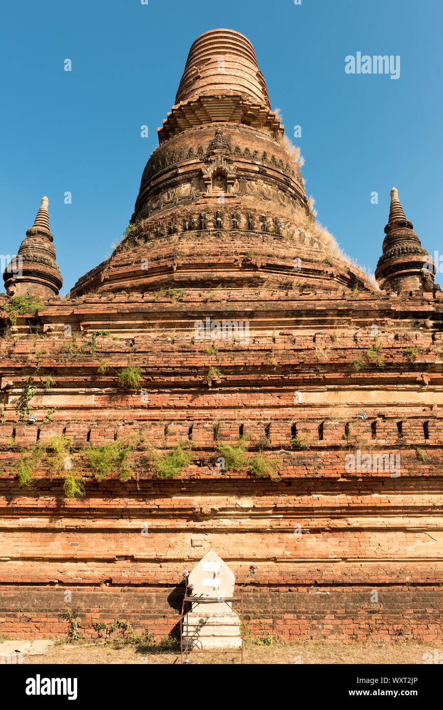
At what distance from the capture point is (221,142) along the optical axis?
19250 mm

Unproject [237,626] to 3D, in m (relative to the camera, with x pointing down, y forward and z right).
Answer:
(3.69, 7.46, 0.22)

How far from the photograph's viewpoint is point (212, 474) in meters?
8.77

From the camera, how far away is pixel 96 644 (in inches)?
307

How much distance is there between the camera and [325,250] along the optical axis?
17.4 metres

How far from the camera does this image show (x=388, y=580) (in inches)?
329

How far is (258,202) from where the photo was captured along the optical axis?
58.7 ft

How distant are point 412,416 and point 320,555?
2.93 metres

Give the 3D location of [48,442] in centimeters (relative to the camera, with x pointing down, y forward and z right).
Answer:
(145, 912, -286)

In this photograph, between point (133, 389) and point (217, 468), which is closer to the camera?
point (217, 468)

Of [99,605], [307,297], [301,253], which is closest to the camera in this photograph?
[99,605]

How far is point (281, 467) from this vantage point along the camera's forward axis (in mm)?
8797

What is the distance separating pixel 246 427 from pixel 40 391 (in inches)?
163

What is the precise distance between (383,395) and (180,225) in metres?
8.53

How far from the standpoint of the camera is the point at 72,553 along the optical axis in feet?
28.4

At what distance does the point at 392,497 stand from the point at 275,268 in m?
7.28

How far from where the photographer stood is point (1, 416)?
10.0 metres

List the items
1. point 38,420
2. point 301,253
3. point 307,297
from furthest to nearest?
point 301,253
point 307,297
point 38,420

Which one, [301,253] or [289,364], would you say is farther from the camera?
[301,253]

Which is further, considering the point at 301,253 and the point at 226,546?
the point at 301,253

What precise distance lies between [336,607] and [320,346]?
4692mm

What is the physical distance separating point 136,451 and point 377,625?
4.45m
